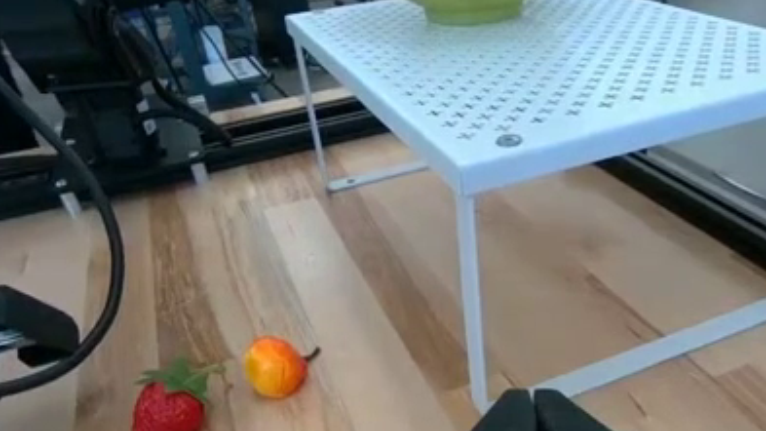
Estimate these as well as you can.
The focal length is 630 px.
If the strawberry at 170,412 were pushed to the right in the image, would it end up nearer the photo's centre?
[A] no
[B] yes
B
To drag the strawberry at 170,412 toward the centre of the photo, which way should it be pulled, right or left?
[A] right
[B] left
A
